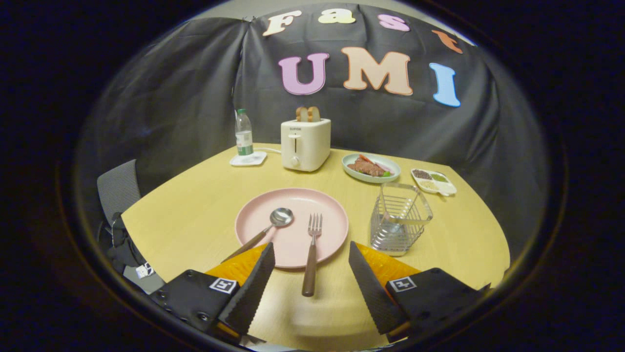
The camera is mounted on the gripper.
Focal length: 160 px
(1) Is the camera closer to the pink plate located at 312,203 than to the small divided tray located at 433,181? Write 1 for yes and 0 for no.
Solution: 1
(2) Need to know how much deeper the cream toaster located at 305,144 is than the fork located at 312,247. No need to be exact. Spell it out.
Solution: Twenty-two centimetres.
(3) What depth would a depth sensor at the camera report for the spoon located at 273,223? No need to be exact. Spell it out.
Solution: Twenty-eight centimetres.
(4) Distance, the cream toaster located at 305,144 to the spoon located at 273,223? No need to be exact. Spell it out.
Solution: Twenty-seven centimetres.
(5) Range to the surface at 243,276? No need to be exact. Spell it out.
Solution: Eight centimetres.
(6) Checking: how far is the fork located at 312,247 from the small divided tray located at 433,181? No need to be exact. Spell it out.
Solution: Forty-seven centimetres.
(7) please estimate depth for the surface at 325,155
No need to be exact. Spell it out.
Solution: Fifty-six centimetres.
